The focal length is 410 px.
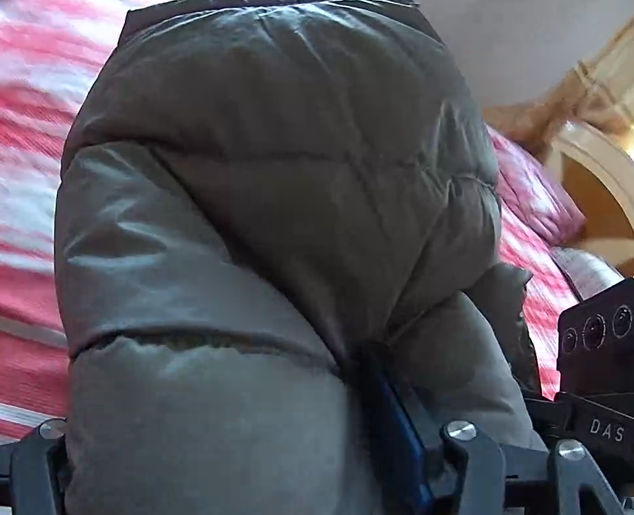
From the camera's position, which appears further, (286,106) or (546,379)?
(546,379)

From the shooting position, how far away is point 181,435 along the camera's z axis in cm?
6.3

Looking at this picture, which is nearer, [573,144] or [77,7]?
[77,7]

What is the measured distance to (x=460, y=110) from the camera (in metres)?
0.119

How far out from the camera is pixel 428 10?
6.520 feet

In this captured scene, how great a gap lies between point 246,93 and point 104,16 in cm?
51.5

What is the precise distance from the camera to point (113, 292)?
0.078 meters

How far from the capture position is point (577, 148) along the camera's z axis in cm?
149.2

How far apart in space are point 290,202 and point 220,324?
0.036 meters

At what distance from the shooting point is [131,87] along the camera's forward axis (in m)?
0.097

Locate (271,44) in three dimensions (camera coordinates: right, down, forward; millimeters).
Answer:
(-11, -59, 100)

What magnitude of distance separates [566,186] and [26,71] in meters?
1.871

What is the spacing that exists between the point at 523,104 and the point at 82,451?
2274 millimetres

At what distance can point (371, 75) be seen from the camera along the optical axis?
0.104 meters

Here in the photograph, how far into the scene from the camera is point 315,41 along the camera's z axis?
0.102m

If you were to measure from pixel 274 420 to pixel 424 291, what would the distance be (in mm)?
60

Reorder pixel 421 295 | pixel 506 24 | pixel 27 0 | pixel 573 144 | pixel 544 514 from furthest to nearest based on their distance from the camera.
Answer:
pixel 506 24 > pixel 573 144 > pixel 27 0 > pixel 421 295 > pixel 544 514

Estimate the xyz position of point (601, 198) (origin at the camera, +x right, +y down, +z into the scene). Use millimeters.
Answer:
(1223, -231, 1386)

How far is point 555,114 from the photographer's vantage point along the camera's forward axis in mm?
1575

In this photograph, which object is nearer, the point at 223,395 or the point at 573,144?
the point at 223,395

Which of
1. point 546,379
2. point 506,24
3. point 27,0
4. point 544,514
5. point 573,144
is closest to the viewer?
point 544,514

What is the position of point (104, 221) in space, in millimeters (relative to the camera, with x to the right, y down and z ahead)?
(-50, -8, 85)

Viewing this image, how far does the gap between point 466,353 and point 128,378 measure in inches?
3.55
